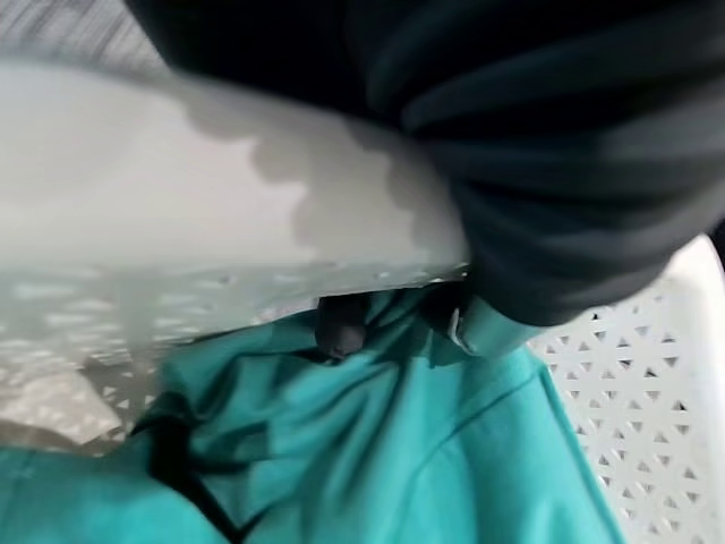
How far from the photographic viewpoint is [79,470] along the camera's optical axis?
0.303ft

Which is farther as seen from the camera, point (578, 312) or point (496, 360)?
point (496, 360)

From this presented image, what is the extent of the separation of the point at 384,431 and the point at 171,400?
7.7 centimetres

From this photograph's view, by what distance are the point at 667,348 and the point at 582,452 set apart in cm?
7.2

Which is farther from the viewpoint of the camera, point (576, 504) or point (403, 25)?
point (576, 504)

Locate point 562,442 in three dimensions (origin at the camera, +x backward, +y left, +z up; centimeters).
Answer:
(-11.0, -6.0, -4.7)

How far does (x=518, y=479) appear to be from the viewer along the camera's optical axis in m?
0.103

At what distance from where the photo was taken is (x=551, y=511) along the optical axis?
0.102 m

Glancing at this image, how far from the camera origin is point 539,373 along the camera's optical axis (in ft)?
0.386

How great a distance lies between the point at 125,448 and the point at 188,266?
0.311ft

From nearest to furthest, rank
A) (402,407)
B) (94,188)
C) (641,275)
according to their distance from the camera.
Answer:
(94,188)
(641,275)
(402,407)

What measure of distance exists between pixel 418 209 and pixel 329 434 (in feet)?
0.249

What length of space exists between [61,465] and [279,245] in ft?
0.314

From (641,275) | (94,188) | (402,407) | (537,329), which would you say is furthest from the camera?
(402,407)

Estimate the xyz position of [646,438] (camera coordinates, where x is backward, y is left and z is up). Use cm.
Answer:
(-15.6, -12.3, -6.4)

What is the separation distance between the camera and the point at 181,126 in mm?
44

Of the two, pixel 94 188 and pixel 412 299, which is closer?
pixel 94 188

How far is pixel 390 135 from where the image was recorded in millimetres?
62

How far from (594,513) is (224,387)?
0.122m

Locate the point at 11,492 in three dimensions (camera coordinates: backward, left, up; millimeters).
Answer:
(-81, 85, -47)

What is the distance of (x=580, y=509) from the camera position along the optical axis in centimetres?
10.6

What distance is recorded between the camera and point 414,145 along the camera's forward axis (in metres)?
0.064

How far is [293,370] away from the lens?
0.108 meters
